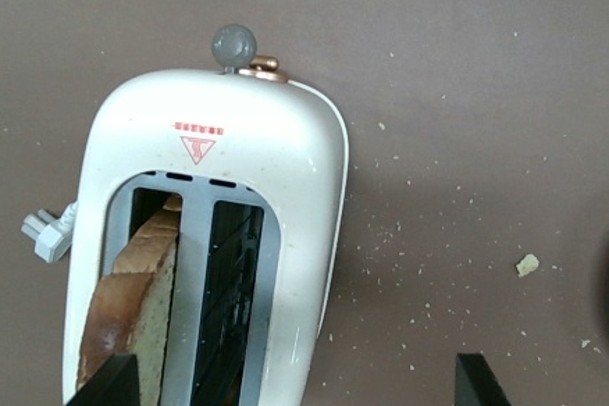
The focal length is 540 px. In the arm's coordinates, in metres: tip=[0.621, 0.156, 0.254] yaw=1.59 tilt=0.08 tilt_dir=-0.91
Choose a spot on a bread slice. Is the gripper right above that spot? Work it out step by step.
Bread slice: at (132, 324)
Spot straight below the gripper: (326, 254)
Gap right in the image ≈ -0.075 m
Gap up in the image ≈ -0.010 m
Image right, in the arm's axes = (cos(yaw), sin(yaw)) = (cos(1.59), sin(1.59)) = (-0.019, 1.000)
Image up, in the arm's axes = (-sin(yaw), cos(yaw)) = (-1.000, -0.019)
Move = gap right * image right + gap up * image up = -0.075 * (-0.019, 1.000) + (-0.010) * (-1.000, -0.019) = (0.011, -0.075) m
Target = tip + move = (0.621, 0.156) + (0.011, -0.075) = (0.632, 0.081) m
Distance to move = sqrt(0.011^2 + (-0.075)^2) = 0.076 m
Lined up (within 0.02 m)? 0.076 >= 0.02, so no
